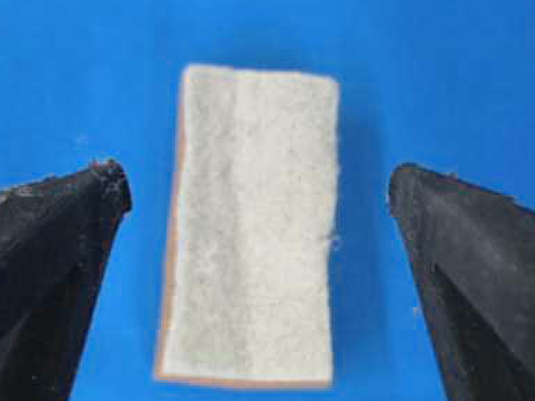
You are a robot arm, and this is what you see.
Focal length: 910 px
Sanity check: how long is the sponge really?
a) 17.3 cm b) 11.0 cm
b
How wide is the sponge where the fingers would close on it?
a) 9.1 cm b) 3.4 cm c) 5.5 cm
c
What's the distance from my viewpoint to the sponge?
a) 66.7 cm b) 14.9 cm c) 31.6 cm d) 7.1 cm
c
